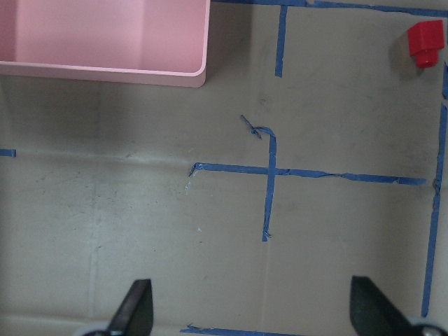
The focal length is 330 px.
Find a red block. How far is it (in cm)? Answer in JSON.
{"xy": [426, 42], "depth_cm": 42.8}
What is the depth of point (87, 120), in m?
0.47
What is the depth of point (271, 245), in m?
0.47
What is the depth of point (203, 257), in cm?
47.6
